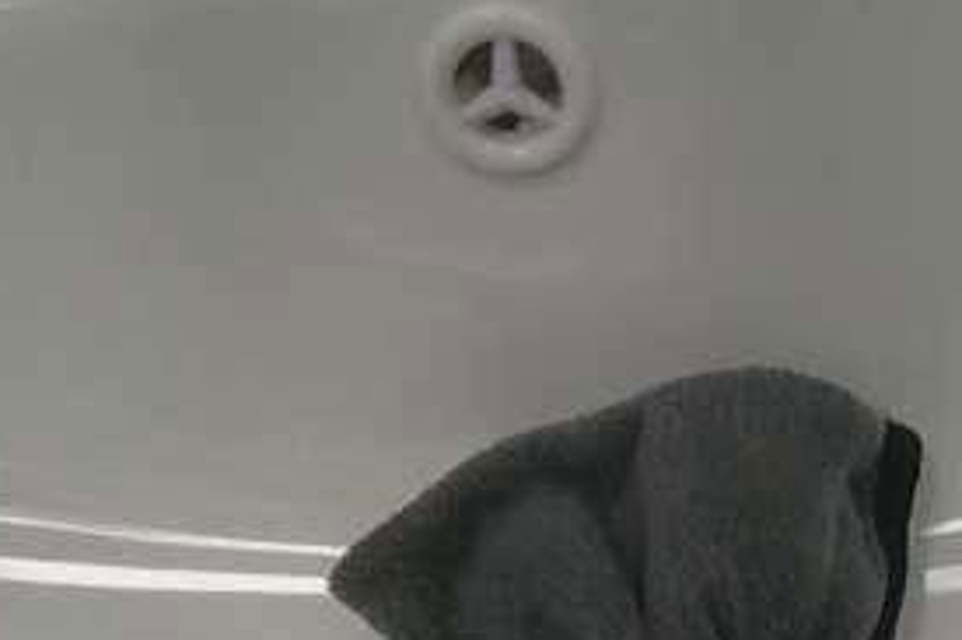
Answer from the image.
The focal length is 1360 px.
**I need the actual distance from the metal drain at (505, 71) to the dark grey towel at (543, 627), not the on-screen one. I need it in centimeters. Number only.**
8.8

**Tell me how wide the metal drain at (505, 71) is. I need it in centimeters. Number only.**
2.7

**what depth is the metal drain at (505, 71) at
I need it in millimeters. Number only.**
213

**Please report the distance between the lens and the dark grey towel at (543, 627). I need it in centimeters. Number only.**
19.5

